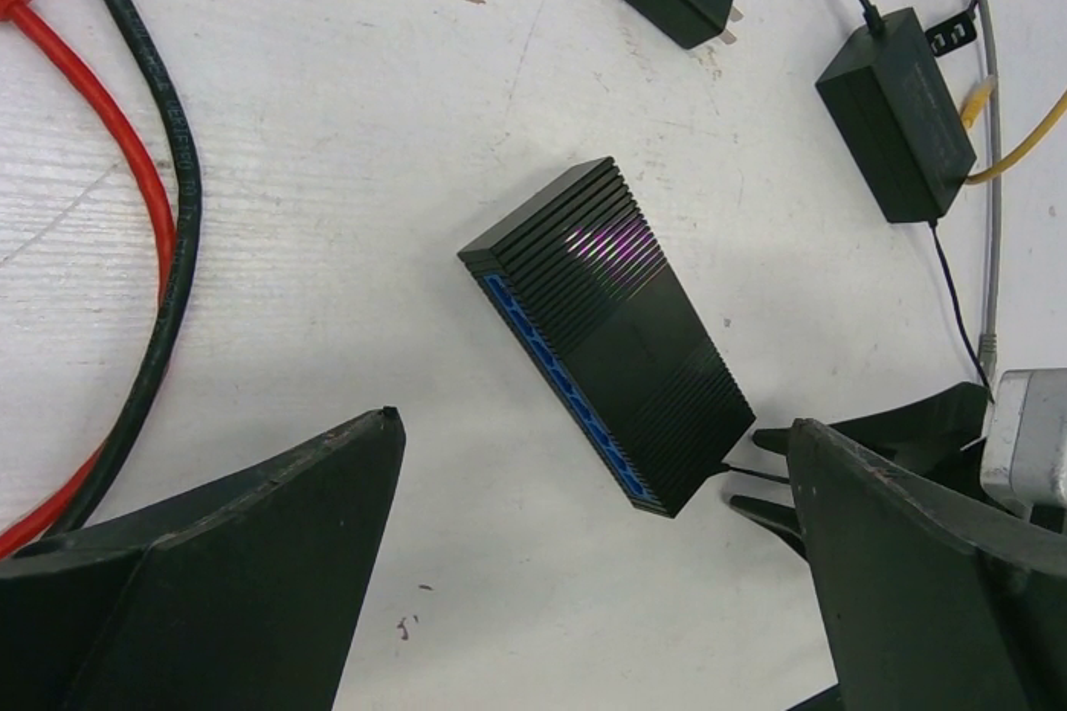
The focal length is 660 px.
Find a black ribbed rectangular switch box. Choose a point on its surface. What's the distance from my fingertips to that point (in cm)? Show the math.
Where the fingertips would meet: at (591, 428), depth ≈ 14.9 cm
Black ribbed rectangular switch box: at (614, 337), depth ≈ 26.1 cm
Forward = object depth − fingertip depth = 26.1 − 14.9 = 11.2 cm
Right of the fingertips ≈ 0.5 cm
Down from the fingertips ≈ -2.3 cm
Straight-line distance = √(forward² + right² + down²) = √(11.2² + 0.5² + (-2.3)²) = 11.4 cm
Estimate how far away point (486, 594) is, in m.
0.263
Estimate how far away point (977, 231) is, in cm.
48.0
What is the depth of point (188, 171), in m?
0.192
